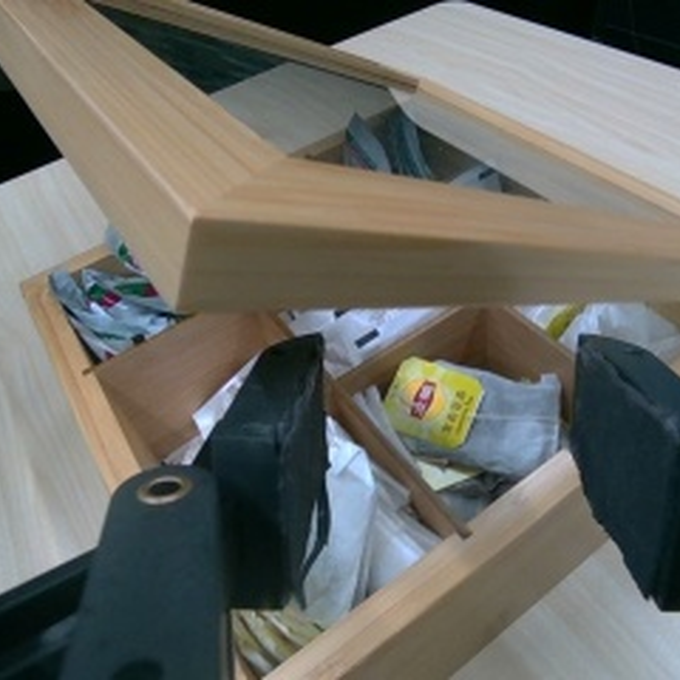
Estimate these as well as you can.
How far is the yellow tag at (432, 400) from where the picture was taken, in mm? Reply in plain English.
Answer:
Relative to the camera, the yellow tag at (432, 400) sits at a depth of 220 millimetres.
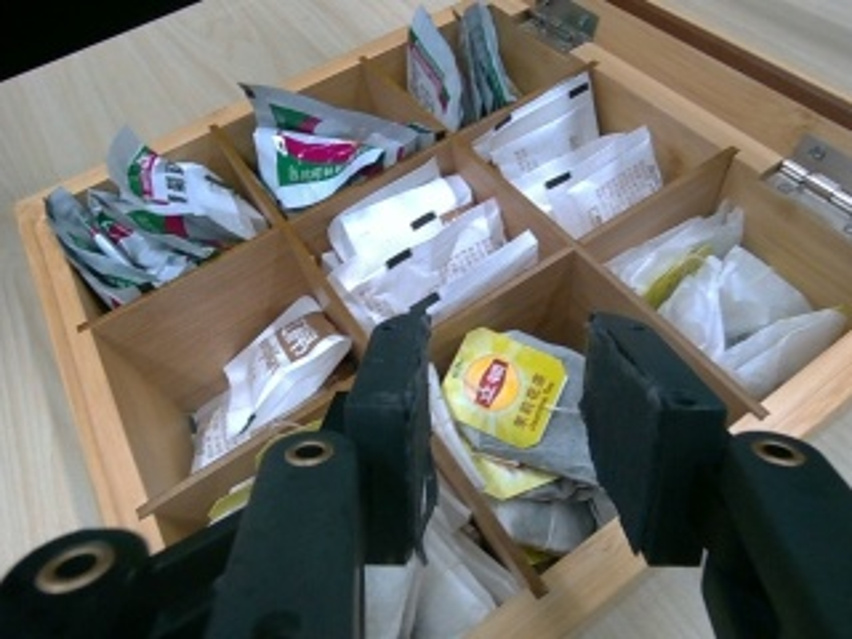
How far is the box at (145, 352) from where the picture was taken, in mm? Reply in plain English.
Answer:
Relative to the camera, the box at (145, 352) sits at a depth of 197 millimetres.
